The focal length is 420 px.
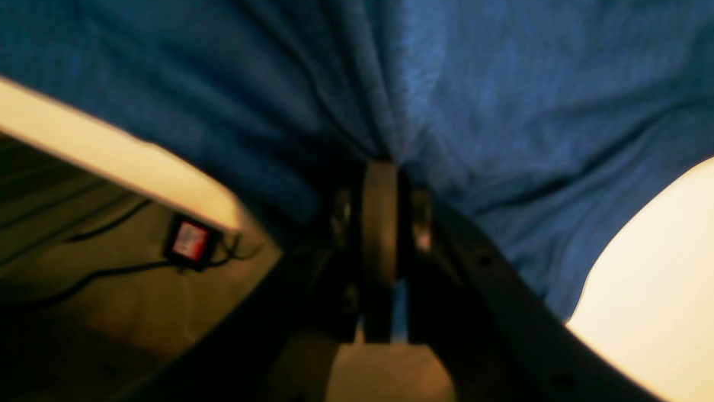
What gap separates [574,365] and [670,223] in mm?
184

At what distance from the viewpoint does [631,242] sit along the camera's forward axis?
0.632ft

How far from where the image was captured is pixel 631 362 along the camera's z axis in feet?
0.710

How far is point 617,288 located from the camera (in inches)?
7.93

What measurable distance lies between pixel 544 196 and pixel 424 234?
92mm

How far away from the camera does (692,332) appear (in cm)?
21.1

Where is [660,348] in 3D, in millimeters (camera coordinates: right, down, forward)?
(169, 81, 213)

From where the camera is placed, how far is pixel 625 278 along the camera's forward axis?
199mm

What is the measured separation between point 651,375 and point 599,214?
4.97 inches

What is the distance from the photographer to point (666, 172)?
6.63 inches

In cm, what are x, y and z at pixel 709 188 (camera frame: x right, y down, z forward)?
(16.5, -0.6, 18.3)

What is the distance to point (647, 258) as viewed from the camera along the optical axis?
19.6cm

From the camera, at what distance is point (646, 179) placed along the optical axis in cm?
16.7

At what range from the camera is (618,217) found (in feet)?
0.561

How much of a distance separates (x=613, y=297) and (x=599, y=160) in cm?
8.5

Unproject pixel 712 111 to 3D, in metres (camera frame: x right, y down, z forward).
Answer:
(0.145, -0.037, 0.160)

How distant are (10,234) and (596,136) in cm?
31.8

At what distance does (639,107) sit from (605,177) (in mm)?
30
